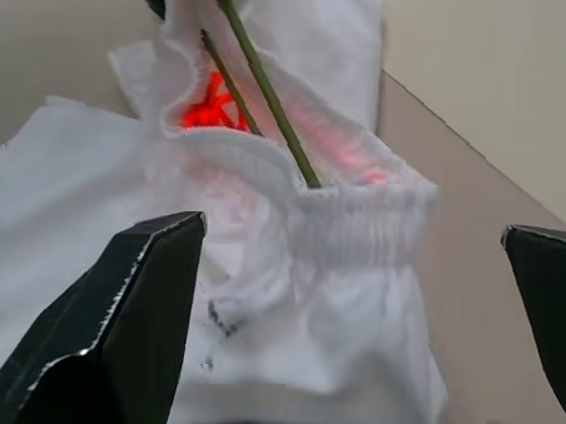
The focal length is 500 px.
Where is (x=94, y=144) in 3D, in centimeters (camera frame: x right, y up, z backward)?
(-11.5, 4.2, -31.1)

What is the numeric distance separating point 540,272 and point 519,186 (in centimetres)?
27.0

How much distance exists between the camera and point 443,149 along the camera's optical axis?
346 mm

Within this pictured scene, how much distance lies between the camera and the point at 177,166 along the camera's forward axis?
260 millimetres

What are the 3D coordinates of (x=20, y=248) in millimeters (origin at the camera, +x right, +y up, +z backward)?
(-139, -19, -273)

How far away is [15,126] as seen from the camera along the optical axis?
0.316 meters

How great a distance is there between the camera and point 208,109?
291 millimetres

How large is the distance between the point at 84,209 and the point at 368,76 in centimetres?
21.1

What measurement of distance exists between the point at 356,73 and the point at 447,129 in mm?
80

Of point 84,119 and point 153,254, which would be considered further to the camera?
point 84,119

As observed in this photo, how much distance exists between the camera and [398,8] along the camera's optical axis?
1.428 ft

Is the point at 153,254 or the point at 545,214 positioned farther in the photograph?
the point at 545,214

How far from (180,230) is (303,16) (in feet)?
1.009

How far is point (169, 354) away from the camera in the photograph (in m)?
0.078

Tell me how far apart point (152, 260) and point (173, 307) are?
0.038 ft

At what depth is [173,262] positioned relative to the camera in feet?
0.267

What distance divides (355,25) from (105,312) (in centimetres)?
35.9

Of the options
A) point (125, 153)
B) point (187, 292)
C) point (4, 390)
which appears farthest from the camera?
point (125, 153)

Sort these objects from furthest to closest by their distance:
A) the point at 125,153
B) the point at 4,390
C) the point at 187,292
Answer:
the point at 125,153 → the point at 187,292 → the point at 4,390

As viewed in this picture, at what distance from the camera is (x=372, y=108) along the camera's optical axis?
13.55 inches

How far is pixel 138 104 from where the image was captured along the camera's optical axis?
31.3 cm

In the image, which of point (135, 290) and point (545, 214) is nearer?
point (135, 290)

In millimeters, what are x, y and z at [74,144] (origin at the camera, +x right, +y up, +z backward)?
(-128, 42, -312)
